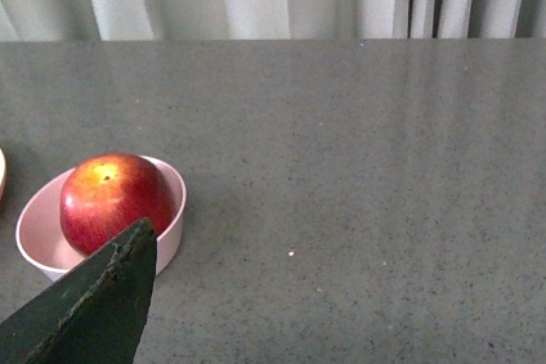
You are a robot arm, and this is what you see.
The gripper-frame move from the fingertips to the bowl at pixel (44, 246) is 8 inches left, 8 inches down and 8 inches forward.
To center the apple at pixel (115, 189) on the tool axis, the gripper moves 6 inches left and 6 inches down.
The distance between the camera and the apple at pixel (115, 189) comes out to 14 inches.
